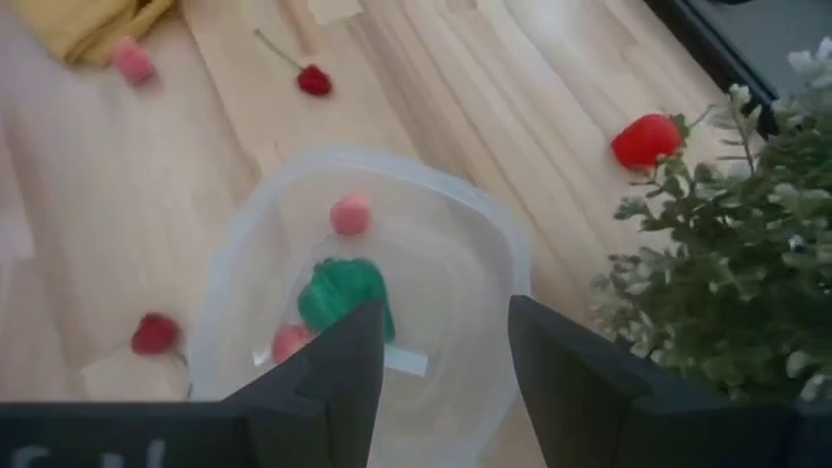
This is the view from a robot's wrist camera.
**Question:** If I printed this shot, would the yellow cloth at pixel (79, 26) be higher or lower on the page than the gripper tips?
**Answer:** higher

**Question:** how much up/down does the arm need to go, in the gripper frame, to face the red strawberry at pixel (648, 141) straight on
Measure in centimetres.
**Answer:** up 1.3 cm

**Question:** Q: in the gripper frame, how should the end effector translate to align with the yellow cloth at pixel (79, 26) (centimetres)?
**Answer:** left 25.0 cm; up 9.1 cm

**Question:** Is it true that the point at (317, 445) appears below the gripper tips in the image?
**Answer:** yes

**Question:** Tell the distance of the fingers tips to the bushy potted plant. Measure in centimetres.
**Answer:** 10.6 cm

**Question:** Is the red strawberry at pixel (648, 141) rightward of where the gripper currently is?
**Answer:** yes

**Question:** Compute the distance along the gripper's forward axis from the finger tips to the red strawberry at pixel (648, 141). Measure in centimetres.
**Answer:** 22.0 cm

